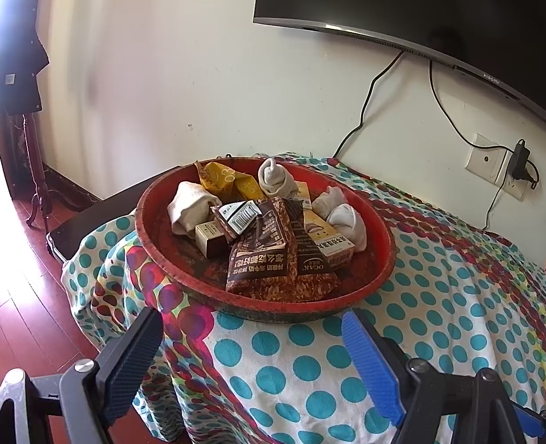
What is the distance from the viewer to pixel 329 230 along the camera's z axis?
12.89 inches

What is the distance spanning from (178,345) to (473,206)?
25.11 inches

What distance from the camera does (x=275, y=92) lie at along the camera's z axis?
24.07 inches

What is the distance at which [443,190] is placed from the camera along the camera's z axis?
52.4 cm

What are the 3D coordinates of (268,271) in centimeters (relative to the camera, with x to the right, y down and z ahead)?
(-0.4, 4.4, 24.0)

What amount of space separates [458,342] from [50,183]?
2.167 meters

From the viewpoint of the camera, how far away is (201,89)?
27.40 inches

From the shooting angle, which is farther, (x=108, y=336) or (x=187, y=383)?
(x=108, y=336)

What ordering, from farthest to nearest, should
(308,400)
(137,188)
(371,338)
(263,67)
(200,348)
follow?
(137,188)
(263,67)
(200,348)
(308,400)
(371,338)

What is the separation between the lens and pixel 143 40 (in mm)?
694

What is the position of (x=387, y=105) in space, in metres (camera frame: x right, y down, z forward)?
(0.252, -0.253, 0.511)

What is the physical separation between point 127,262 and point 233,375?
0.177 m

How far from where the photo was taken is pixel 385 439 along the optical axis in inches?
5.92

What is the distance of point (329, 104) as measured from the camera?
1.871ft

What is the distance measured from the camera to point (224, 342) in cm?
21.0

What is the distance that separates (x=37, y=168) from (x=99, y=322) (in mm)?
1035

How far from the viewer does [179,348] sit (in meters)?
0.239

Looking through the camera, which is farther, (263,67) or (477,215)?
(263,67)

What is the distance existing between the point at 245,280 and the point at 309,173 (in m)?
0.284

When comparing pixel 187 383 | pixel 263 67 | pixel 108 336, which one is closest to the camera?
pixel 187 383

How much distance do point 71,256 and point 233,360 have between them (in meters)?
0.437

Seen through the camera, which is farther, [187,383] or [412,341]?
[187,383]

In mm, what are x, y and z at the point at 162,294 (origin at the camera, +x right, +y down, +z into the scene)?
(-108, 70, 243)
